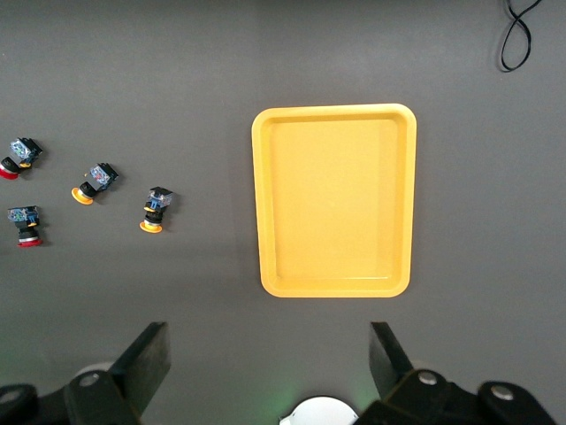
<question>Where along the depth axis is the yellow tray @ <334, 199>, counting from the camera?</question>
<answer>approximately 60.7 cm</answer>
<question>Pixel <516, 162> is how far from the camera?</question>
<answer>approximately 56.6 cm</answer>
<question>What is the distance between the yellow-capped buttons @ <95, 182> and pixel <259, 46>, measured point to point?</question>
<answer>approximately 38.0 cm</answer>
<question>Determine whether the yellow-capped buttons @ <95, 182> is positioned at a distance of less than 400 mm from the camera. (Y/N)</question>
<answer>N</answer>
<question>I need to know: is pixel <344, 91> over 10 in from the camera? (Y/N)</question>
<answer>Y</answer>
